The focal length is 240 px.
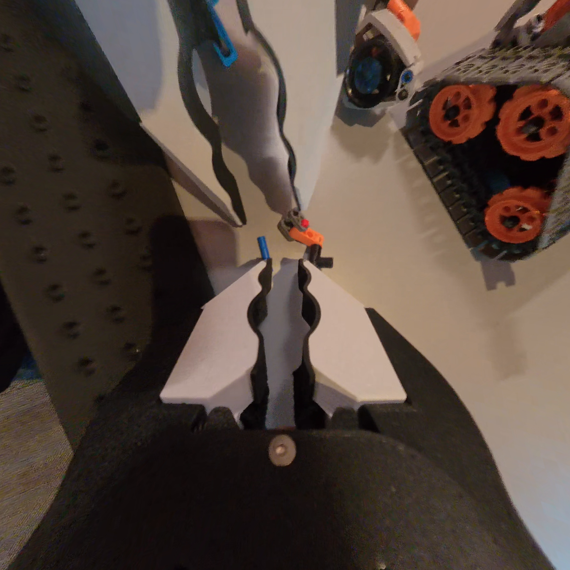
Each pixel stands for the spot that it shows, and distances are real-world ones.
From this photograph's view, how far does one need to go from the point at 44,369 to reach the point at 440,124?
0.925 feet

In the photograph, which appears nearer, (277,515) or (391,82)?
(277,515)

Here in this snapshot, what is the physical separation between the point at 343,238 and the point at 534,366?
17.9 cm

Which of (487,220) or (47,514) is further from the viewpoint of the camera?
(487,220)

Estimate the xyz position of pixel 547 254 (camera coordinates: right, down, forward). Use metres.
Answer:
(0.204, -0.024, 0.186)

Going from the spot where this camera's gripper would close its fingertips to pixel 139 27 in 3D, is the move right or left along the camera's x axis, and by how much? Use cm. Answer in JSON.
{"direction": "left", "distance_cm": 4.3}

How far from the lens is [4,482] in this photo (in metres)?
0.807

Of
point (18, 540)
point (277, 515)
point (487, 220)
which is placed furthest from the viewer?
point (18, 540)

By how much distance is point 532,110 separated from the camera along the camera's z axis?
0.122 meters

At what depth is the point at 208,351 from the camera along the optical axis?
2.99 inches

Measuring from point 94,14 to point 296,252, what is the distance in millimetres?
126

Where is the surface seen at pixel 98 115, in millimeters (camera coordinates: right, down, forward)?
(-102, -93, 131)

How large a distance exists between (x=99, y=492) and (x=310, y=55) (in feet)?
0.415

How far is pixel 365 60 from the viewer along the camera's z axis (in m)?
0.133

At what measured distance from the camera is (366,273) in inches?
6.66

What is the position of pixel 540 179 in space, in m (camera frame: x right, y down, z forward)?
(0.163, -0.067, 0.153)

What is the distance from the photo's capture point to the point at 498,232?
165mm

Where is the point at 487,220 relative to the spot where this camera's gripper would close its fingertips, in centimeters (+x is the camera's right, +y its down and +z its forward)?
(14.1, -3.1, 1.5)

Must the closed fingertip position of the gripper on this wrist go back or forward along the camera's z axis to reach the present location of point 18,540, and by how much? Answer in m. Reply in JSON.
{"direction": "forward", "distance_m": 0.659}

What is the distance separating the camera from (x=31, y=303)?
0.126m

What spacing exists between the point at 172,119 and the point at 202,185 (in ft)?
0.095

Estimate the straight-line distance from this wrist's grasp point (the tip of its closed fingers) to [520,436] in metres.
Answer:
0.223

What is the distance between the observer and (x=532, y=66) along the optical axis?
111 mm

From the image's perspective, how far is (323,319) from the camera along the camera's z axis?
8.9cm

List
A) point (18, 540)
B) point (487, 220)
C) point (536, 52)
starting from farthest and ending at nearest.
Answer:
1. point (18, 540)
2. point (487, 220)
3. point (536, 52)

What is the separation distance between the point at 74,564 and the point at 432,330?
0.197 meters

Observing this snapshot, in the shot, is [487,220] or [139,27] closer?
[139,27]
